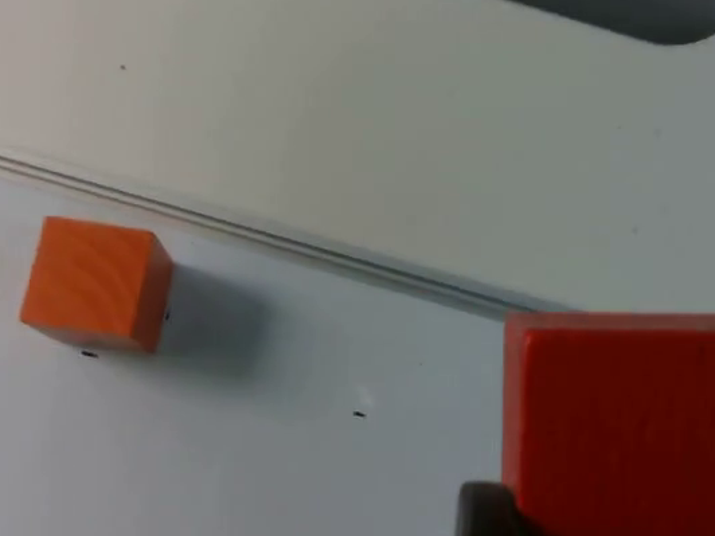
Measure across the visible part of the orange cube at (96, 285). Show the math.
True span: about 6.2 cm
Endpoints: (31, 273), (166, 298)
Span in the image = sqrt((166 - 31)^2 + (298 - 273)^2) = 137 px
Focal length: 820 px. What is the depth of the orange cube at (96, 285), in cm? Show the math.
Distance from the camera = focal length * true span / span in the image = 820 * 6.2 / 137 = 37.1 cm
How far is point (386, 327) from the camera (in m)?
0.413
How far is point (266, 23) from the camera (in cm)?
44.3
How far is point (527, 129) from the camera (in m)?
0.436
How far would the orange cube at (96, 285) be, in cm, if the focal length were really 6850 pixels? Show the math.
Distance from the camera = focal length * true span / span in the image = 6850 * 6.2 / 137 = 310.0 cm
